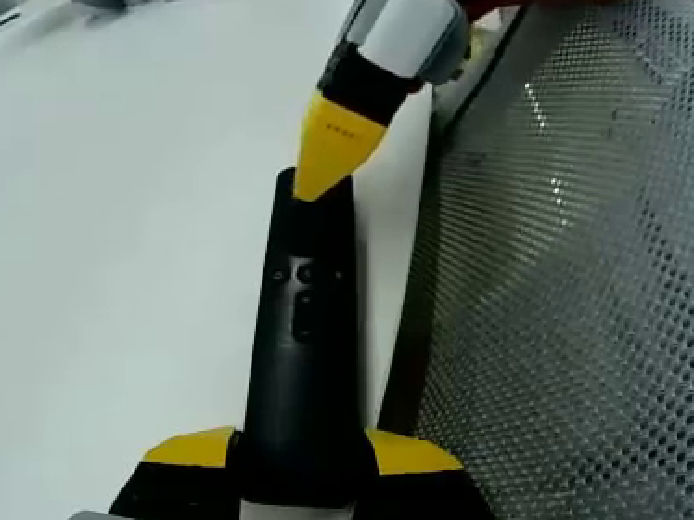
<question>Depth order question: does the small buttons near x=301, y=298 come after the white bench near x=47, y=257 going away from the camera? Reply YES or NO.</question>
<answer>NO</answer>
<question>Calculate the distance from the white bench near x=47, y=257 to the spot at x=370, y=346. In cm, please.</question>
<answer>Around 16.9 cm</answer>
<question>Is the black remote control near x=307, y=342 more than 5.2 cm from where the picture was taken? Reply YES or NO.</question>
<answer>YES</answer>
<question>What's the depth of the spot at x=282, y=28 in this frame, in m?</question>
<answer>Around 0.349 m</answer>
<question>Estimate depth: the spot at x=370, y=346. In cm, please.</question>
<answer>Around 15.1 cm</answer>
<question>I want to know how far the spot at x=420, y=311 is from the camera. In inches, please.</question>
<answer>Around 6.8 in</answer>
